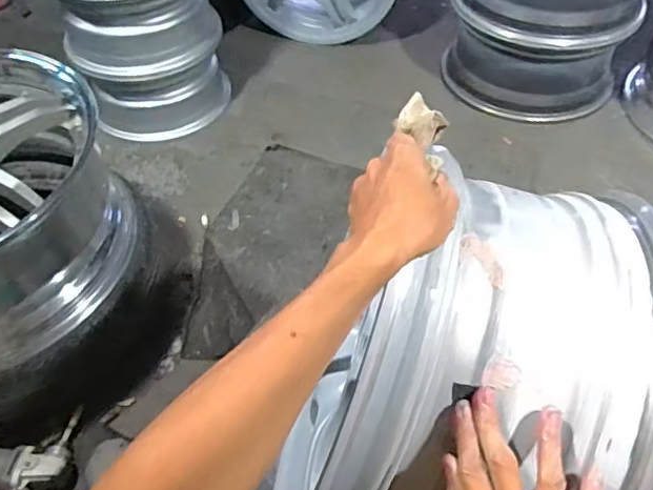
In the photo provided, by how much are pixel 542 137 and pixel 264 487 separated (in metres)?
1.061

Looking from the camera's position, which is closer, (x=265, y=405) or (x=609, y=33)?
(x=265, y=405)

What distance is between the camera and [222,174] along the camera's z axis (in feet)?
4.340

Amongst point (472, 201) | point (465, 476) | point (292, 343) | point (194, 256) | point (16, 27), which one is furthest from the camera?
point (16, 27)

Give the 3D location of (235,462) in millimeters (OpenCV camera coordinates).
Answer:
(-53, 124, 338)

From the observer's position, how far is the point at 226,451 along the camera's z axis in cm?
33.4

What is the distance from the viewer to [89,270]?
90.1 cm

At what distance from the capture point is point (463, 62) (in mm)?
1514

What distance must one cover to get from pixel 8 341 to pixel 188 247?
0.390 meters

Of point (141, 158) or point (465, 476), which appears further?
point (141, 158)

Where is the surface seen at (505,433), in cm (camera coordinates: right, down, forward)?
(13.7, 14.5, 46.1)

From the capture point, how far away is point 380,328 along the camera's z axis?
434mm

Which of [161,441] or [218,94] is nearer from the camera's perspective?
[161,441]

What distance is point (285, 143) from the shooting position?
1.401 m

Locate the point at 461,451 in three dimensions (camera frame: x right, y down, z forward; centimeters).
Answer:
(9.9, 15.3, 44.3)

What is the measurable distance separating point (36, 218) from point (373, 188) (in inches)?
21.27

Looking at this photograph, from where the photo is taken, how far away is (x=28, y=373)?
86.8 cm

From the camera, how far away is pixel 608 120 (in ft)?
4.777

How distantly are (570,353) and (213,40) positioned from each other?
1.152 m

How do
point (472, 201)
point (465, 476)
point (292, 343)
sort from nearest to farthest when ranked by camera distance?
point (292, 343)
point (465, 476)
point (472, 201)

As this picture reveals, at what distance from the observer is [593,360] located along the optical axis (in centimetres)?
47.2

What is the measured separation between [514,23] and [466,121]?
0.240m

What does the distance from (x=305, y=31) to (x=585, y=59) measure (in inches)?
28.53
